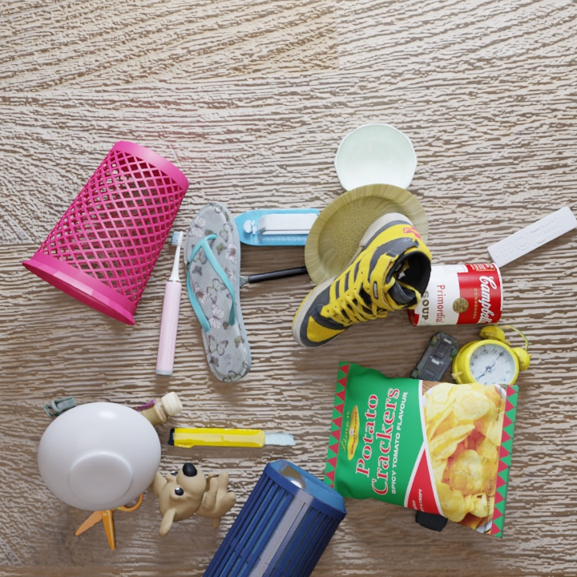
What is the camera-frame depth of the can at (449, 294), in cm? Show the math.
Edge pixels: (407, 311), (501, 307)
Physical size parallel to the image plane ~ 13.3 cm
Size in pixels = sqrt((501 - 407)**2 + (311 - 307)**2) = 94 px
Focal length ~ 740 px
Depth = focal length * physical size / size in pixels = 740 * 13.3 / 94 = 104.7 cm
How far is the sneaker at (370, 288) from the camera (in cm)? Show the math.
Edge pixels: (412, 222), (302, 345)
Physical size parallel to the image plane ~ 22.7 cm
Size in pixels = sqrt((412 - 302)**2 + (345 - 222)**2) = 165 px
Depth = focal length * physical size / size in pixels = 740 * 22.7 / 165 = 101.8 cm
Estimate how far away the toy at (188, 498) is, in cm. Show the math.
Edge pixels: (153, 493), (234, 493)
Physical size parallel to the image plane ~ 11.7 cm
Size in pixels = 234 - 153 = 81 px
Depth = focal length * physical size / size in pixels = 740 * 11.7 / 81 = 106.9 cm
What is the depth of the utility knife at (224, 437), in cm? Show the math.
Edge pixels: (169, 437), (293, 438)
Physical size parallel to the image plane ~ 18.5 cm
Size in pixels = sqrt((293 - 169)**2 + (438 - 437)**2) = 124 px
Depth = focal length * physical size / size in pixels = 740 * 18.5 / 124 = 110.4 cm
